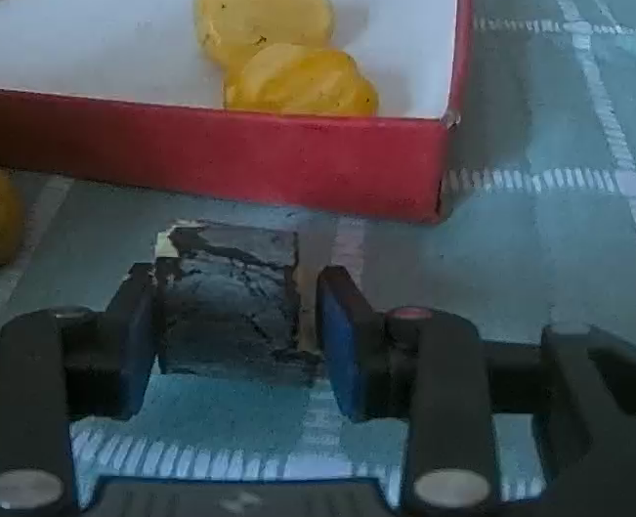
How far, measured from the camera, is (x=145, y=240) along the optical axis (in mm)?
202

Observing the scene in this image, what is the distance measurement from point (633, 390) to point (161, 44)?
24.3cm

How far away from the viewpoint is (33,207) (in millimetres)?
211

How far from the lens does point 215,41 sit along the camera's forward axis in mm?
254

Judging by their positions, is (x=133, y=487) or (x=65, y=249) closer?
(x=133, y=487)

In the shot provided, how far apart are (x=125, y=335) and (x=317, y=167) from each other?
108mm

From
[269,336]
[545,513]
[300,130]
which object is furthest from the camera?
[300,130]

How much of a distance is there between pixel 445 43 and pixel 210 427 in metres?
0.18

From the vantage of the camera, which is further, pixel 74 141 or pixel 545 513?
pixel 74 141

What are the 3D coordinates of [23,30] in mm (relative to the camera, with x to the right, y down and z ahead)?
(-129, -97, 290)

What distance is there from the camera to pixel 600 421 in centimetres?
7.3

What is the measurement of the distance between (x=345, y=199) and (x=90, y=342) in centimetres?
12.0

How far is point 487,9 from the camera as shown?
1.011 feet

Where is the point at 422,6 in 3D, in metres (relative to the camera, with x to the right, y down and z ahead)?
(0.046, -0.106, 0.298)

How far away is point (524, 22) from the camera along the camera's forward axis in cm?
30.0

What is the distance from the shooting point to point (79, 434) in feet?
0.51

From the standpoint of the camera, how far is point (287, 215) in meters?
0.21

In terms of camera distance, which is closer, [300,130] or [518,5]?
[300,130]

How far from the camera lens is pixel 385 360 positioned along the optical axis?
0.329ft

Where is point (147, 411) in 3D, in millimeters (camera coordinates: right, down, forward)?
(-37, 36, 160)

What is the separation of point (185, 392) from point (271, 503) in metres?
0.11

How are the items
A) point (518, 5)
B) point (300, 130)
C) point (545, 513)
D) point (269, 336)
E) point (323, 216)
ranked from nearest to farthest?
point (545, 513)
point (269, 336)
point (300, 130)
point (323, 216)
point (518, 5)
